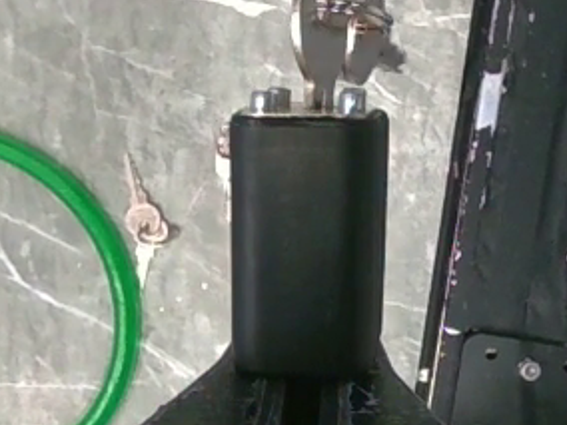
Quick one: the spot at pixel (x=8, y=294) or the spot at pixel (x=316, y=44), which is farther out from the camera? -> The spot at pixel (x=8, y=294) is farther.
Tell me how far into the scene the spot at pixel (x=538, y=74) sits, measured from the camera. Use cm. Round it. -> Roughly 43cm from the viewpoint.
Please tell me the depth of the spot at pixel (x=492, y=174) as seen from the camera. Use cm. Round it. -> Close to 44cm.
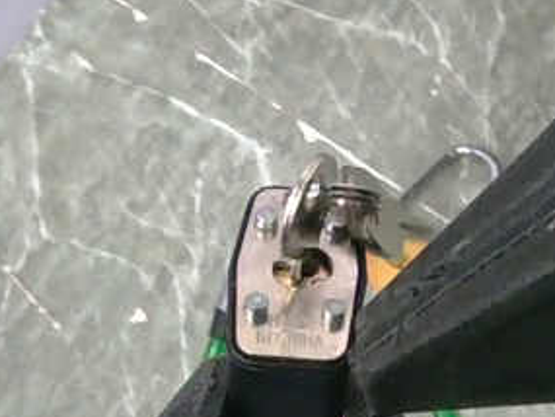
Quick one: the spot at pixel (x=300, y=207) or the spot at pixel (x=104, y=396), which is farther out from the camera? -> The spot at pixel (x=104, y=396) is farther.
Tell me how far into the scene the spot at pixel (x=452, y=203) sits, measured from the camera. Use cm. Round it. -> Roughly 55cm from the viewpoint.
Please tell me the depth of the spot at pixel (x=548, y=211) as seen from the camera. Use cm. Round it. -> Close to 9cm.
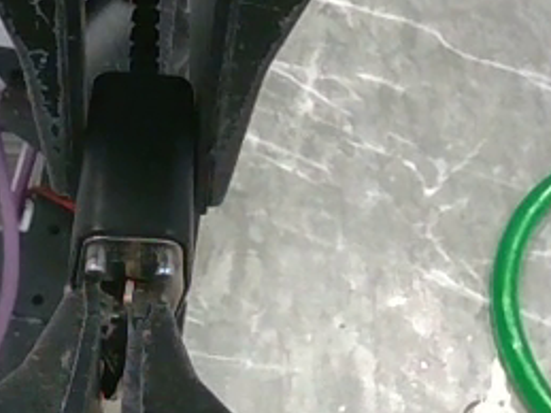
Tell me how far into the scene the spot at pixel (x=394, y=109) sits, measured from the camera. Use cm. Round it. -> Roughly 52cm from the viewpoint.
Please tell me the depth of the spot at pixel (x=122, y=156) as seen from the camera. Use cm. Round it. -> Close to 14cm.
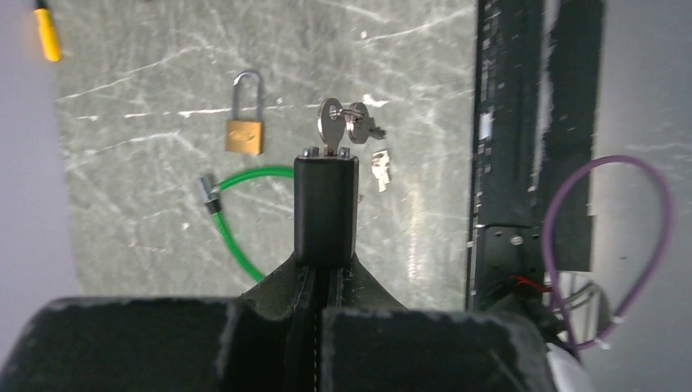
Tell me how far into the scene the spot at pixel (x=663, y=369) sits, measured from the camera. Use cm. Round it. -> Roughly 39cm from the viewpoint.
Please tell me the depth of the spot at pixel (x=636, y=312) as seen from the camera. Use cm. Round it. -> Close to 39cm.
